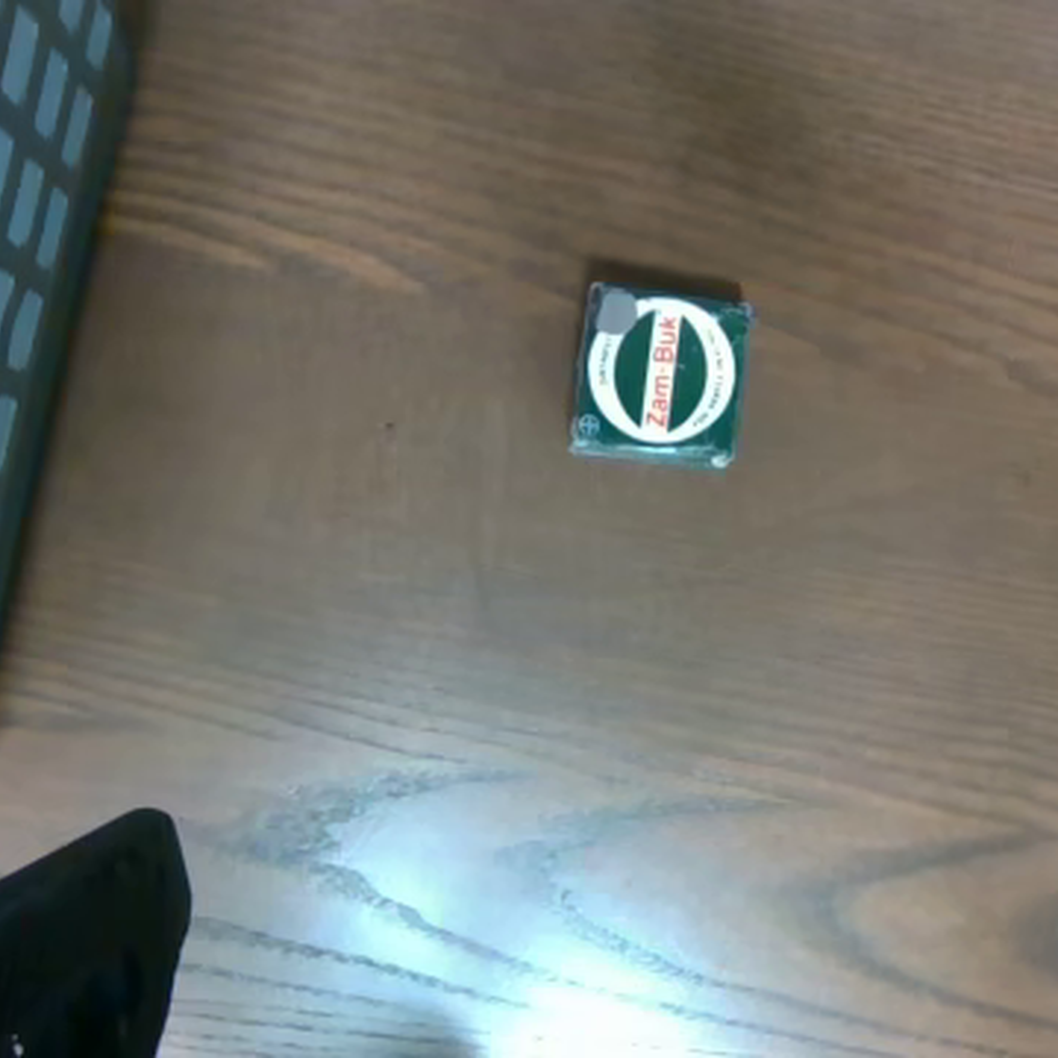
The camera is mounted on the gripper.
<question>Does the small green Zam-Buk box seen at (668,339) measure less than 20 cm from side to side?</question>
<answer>Yes.</answer>
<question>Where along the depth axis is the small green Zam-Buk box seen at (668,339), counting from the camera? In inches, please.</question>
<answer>14.3</answer>
